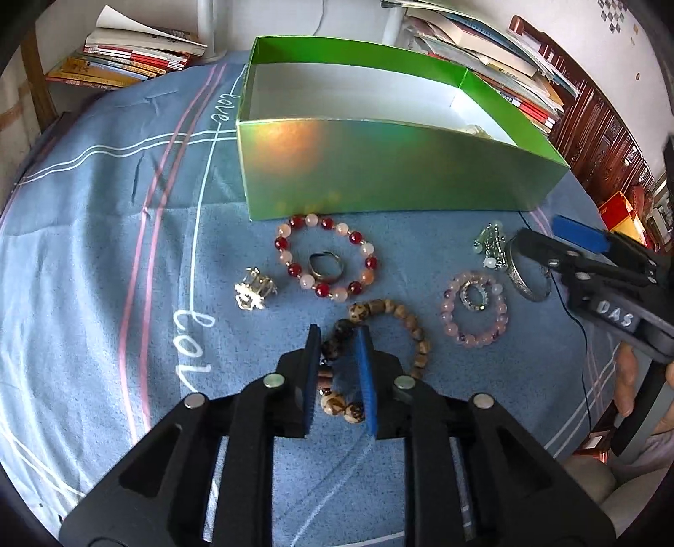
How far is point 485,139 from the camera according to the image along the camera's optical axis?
12.2cm

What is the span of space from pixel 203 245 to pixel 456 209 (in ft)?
0.611

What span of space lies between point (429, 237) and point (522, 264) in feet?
0.312

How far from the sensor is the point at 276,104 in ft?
0.753

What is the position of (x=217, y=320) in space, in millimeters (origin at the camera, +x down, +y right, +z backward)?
(28, -64, -126)

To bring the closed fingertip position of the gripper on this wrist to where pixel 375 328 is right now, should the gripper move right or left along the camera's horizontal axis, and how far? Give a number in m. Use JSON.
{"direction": "right", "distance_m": 0.021}

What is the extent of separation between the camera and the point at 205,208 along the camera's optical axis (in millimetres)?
157

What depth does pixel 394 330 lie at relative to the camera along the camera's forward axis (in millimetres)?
139

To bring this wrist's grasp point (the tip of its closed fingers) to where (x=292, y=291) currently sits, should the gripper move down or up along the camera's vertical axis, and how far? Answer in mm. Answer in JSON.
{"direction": "up", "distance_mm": 22}

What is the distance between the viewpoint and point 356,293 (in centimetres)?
14.4

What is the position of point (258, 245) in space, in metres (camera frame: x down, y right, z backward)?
(-0.013, -0.047, -0.151)

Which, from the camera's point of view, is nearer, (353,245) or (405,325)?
(405,325)

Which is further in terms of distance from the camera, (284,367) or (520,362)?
(520,362)

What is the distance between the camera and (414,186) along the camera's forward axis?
155mm

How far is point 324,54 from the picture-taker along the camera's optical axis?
0.700ft

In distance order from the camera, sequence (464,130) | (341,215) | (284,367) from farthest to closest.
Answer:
(464,130) → (341,215) → (284,367)

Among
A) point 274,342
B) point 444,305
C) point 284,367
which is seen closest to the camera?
point 284,367

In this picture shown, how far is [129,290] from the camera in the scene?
121mm

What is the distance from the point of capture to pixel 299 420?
64mm

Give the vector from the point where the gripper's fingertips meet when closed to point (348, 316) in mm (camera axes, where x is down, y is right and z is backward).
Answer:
(-8, 6, -8)

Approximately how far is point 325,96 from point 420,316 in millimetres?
256

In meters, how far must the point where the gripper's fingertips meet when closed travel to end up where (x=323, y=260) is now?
0.045

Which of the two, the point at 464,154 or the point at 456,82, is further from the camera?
the point at 456,82

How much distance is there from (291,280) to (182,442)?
105mm

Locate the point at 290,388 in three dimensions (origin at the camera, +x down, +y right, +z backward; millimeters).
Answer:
(39, -15, -76)

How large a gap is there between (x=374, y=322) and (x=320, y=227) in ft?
0.224

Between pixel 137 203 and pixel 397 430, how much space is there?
21.5 centimetres
